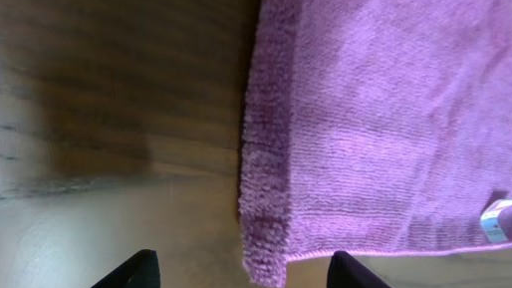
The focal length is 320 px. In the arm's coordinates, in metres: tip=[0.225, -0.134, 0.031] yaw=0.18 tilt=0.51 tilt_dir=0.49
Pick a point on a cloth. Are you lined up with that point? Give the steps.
Cloth: pixel (400, 131)
Where the gripper would land: (188, 205)
Offset right in the image: about 0.117 m
Offset up in the image: about 0.020 m
Image right, in the arm's axes = (cos(yaw), sin(yaw)) = (cos(0.18), sin(0.18)) = (0.984, 0.179)
Image up, in the arm's axes = (-sin(yaw), cos(yaw)) = (-0.179, 0.984)
Move = offset right * image right + offset up * image up = 0.117 * (0.984, 0.179) + 0.020 * (-0.179, 0.984) = (0.112, 0.041) m
Target = tip + move = (0.225, -0.134) + (0.112, 0.041) = (0.337, -0.093) m
Length of the move = sqrt(0.112^2 + 0.041^2) = 0.119 m
Lined up (within 0.02 m)? 0.119 >= 0.02, so no
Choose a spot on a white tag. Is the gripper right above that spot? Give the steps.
White tag: pixel (495, 234)
Where the gripper would land: (188, 205)
Offset right in the image: about 0.228 m
Offset up in the image: about -0.067 m
Image right, in the arm's axes = (cos(yaw), sin(yaw)) = (cos(0.18), sin(0.18)) = (0.984, 0.179)
Image up, in the arm's axes = (-sin(yaw), cos(yaw)) = (-0.179, 0.984)
Move = offset right * image right + offset up * image up = 0.228 * (0.984, 0.179) + (-0.067) * (-0.179, 0.984) = (0.236, -0.025) m
Target = tip + move = (0.225, -0.134) + (0.236, -0.025) = (0.461, -0.159) m
Length of the move = sqrt(0.236^2 + (-0.025)^2) = 0.237 m
Lined up (within 0.02 m)? 0.237 >= 0.02, so no
